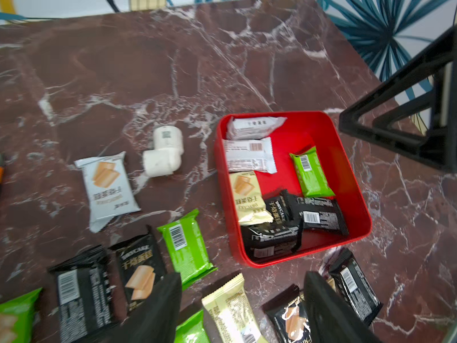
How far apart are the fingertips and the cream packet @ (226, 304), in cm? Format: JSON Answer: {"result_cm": 16.2}
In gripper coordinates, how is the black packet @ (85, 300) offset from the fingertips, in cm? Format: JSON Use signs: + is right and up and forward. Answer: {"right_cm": -16.0, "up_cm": -11.2, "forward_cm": 5.7}
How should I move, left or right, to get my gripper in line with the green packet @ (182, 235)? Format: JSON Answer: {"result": "left"}
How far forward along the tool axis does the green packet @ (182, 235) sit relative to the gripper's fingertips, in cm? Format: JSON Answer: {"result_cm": 11.7}
